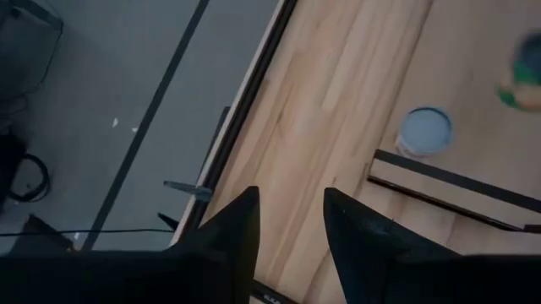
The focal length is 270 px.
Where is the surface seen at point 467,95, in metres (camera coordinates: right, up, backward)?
(0.316, 0.095, -0.439)

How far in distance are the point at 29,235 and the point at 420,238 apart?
240.5cm

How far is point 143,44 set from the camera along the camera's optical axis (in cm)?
190.5

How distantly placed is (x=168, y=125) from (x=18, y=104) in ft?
4.61

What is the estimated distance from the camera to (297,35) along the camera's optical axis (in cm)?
55.3

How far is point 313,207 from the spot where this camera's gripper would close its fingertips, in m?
0.37

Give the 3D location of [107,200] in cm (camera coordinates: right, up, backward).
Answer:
(-100.9, -28.2, -166.8)

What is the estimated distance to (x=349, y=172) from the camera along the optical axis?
464mm

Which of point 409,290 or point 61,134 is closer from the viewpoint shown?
point 409,290

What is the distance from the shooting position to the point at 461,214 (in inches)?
16.09

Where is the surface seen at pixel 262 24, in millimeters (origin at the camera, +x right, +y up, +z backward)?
(-60, 796, -1662)

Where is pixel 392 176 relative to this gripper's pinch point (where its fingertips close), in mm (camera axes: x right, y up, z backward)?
(174, -15, -308)

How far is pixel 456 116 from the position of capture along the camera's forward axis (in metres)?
0.44

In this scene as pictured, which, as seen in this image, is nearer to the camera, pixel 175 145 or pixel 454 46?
pixel 454 46

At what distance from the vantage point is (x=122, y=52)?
6.356 ft

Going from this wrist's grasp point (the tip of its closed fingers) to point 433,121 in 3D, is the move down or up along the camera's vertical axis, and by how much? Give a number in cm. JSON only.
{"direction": "up", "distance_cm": 6.3}

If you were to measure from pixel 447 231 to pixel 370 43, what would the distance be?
348 mm

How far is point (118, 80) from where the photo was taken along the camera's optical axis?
6.159 feet

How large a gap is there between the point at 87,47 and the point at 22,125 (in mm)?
754

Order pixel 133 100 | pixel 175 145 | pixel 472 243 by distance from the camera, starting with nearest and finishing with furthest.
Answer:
1. pixel 472 243
2. pixel 175 145
3. pixel 133 100

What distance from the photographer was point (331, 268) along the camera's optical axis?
1.438 ft

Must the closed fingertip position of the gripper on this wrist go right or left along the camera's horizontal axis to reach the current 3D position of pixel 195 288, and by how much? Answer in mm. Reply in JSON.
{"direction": "left", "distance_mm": 21}

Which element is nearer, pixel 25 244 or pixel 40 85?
pixel 25 244

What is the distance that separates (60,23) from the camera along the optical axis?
2176mm

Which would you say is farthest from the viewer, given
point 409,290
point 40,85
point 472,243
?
point 40,85

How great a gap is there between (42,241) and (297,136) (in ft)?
6.64

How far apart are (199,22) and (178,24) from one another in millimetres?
168
